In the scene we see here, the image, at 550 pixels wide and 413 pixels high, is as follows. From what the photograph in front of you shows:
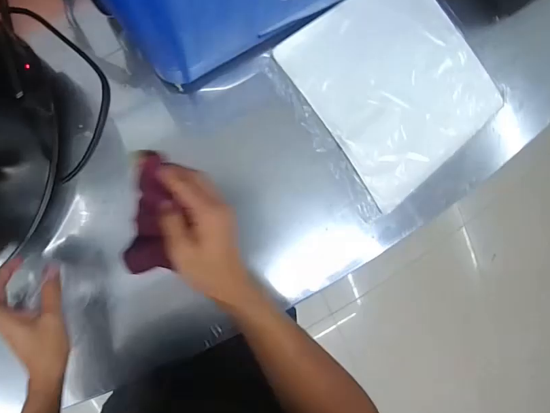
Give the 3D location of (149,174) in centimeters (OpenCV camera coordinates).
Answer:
(-12.2, -3.1, 39.4)

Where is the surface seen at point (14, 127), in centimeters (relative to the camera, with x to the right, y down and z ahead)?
(-31.5, -10.0, 43.6)

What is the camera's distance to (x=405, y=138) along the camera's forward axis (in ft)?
1.733

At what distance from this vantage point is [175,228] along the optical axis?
0.380 meters

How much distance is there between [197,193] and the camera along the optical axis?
394 mm

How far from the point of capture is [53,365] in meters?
0.354

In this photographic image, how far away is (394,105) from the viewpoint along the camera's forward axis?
0.520 m

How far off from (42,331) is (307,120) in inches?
14.97

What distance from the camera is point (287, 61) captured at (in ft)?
1.613

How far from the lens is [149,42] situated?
49.0 cm

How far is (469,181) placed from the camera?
54.8cm

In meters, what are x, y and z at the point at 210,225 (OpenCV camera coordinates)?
(-0.060, 0.018, 0.387)

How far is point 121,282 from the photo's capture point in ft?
1.722
